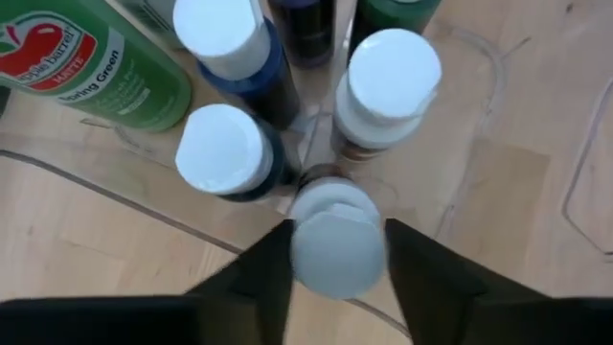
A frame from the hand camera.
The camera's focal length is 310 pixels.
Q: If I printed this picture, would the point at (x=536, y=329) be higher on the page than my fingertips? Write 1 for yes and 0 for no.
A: 0.
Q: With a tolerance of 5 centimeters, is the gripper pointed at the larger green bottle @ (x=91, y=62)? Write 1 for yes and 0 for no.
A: 0
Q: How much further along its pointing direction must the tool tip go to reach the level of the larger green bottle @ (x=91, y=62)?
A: 20 millimeters or so.
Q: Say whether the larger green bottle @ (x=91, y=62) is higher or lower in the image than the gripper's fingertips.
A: The larger green bottle @ (x=91, y=62) is higher in the image.
